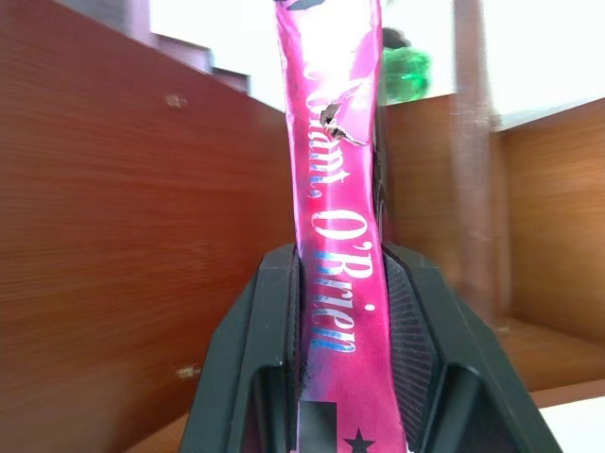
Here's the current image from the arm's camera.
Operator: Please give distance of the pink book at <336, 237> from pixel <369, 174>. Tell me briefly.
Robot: Roughly 1.7 centimeters in a straight line.
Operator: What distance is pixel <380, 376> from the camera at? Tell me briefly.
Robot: 8.3 centimeters from the camera.
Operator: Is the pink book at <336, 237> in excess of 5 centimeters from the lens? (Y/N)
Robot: Y
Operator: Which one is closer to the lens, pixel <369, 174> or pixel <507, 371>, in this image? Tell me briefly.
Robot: I'd say pixel <507, 371>.
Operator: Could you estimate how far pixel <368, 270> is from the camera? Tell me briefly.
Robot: Somewhere near 8.6 centimeters.
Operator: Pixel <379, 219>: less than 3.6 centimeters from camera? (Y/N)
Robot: N
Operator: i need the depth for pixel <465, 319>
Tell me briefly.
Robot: Roughly 6.9 centimeters from the viewpoint.
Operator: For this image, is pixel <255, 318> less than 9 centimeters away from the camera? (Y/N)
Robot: Y
